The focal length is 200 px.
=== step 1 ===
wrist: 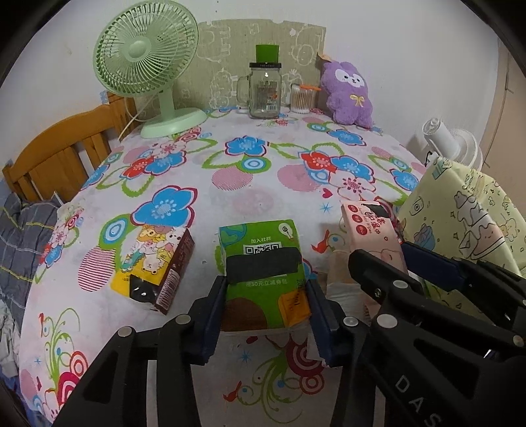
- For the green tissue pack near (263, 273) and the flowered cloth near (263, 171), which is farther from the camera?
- the flowered cloth
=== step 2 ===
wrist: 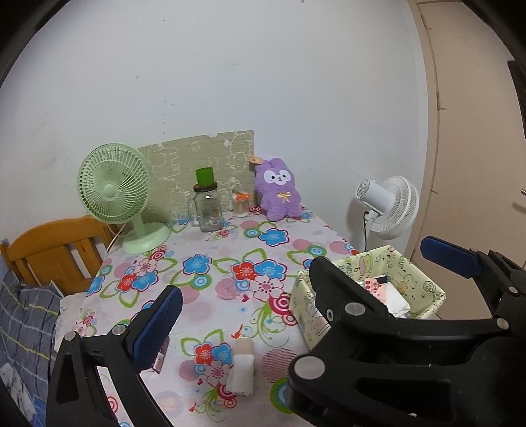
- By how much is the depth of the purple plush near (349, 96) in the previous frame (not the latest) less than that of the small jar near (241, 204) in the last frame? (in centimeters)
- 25.8 cm
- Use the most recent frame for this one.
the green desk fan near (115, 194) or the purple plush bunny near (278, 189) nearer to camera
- the green desk fan
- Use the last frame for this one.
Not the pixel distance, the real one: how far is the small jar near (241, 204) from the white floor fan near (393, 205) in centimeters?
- 59.6 cm
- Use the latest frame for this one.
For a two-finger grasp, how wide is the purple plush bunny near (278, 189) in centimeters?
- 13.3 cm
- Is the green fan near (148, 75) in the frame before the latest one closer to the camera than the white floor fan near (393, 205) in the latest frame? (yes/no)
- yes
